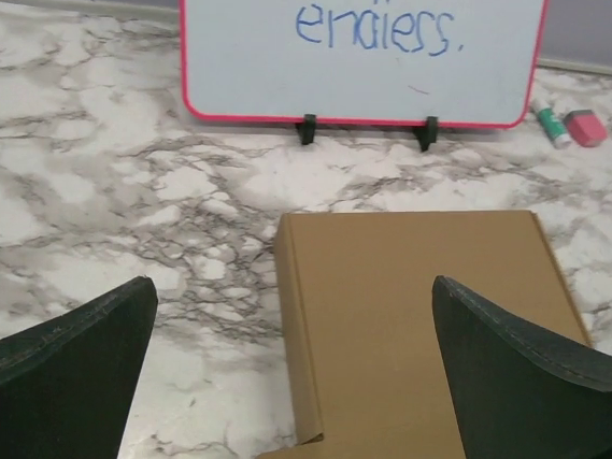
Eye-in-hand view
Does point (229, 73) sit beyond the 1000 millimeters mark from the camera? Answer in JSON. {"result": false}
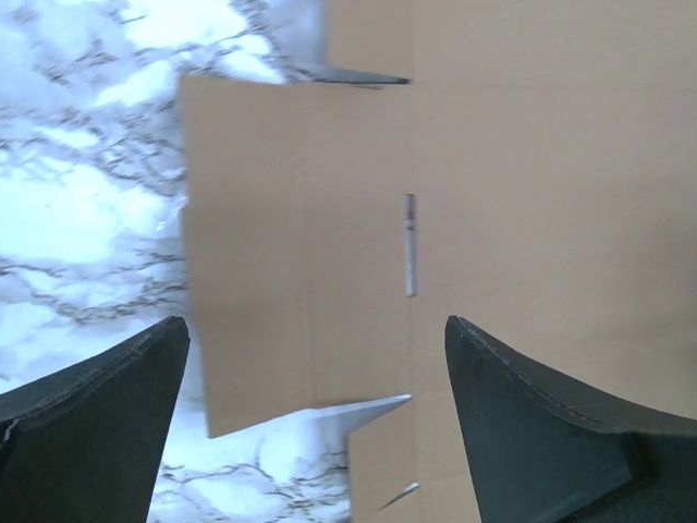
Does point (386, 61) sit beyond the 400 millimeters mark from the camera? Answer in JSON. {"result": false}
